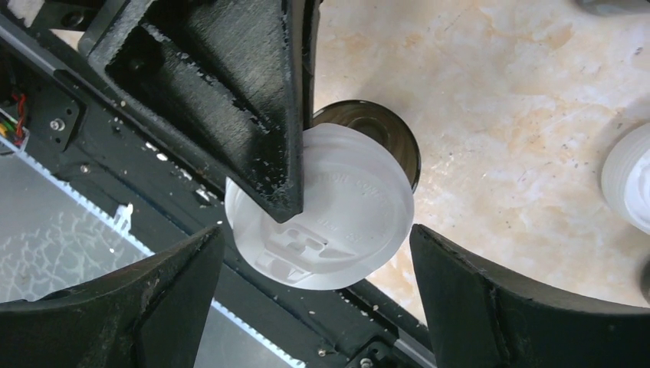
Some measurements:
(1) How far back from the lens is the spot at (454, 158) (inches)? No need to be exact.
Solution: 12 in
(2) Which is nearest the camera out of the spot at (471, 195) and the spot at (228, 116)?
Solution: the spot at (228, 116)
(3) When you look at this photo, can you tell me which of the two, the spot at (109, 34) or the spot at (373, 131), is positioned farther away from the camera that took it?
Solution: the spot at (373, 131)
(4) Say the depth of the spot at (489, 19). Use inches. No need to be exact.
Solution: 10 in
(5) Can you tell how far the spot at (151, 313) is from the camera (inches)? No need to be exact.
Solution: 3 in
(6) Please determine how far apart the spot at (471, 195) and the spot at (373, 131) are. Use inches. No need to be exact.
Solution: 6 in
